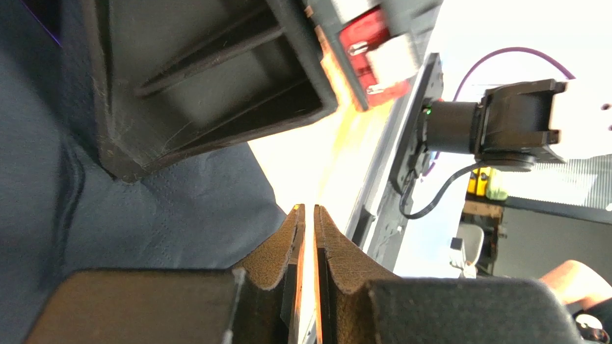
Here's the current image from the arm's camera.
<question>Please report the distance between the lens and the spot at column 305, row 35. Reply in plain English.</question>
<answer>I'd say 68 millimeters.</answer>
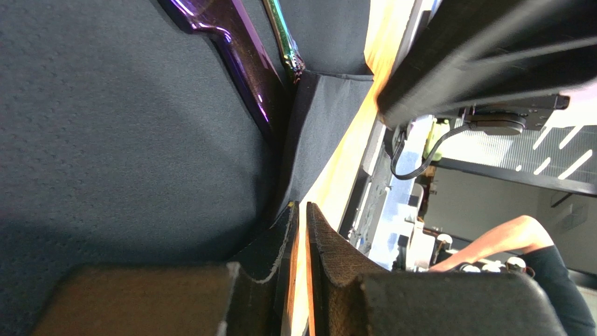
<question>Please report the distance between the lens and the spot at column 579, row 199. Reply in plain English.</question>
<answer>I'd say 3786 millimeters.</answer>
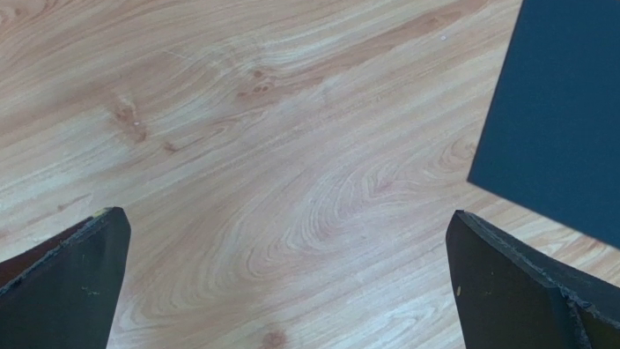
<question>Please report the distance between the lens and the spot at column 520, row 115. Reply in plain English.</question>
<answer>I'd say 439 millimeters.</answer>
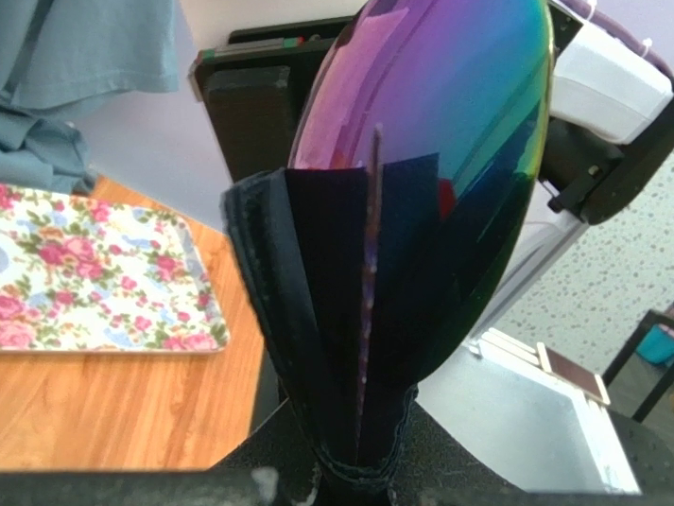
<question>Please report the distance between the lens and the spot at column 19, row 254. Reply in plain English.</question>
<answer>I'd say 602 millimeters.</answer>
